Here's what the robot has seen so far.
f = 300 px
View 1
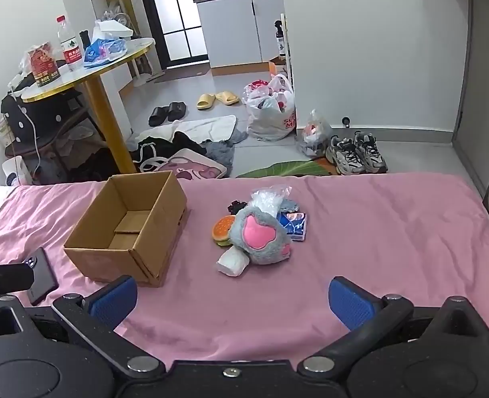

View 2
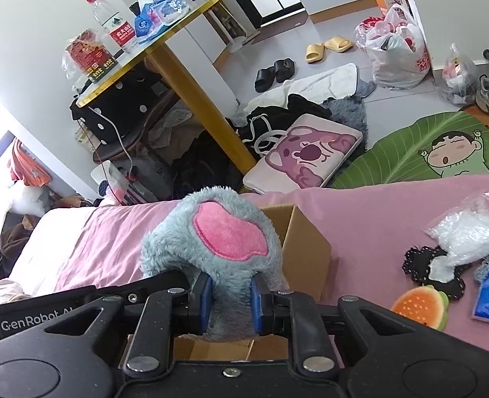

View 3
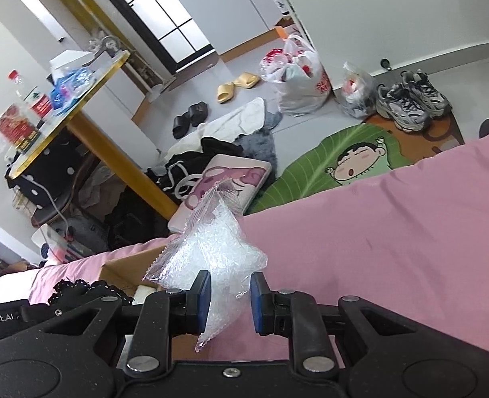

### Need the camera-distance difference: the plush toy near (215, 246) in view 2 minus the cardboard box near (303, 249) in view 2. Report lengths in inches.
-5

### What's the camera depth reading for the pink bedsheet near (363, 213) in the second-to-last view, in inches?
12

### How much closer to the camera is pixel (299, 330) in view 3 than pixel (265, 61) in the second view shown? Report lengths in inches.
77

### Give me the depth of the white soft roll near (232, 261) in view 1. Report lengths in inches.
17

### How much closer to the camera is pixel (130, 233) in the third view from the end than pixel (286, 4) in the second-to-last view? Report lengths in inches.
73

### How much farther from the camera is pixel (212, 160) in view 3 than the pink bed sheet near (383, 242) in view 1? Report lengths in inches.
32

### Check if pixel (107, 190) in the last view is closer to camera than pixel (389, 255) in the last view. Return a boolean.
False

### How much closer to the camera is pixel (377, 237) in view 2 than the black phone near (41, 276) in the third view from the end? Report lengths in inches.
8

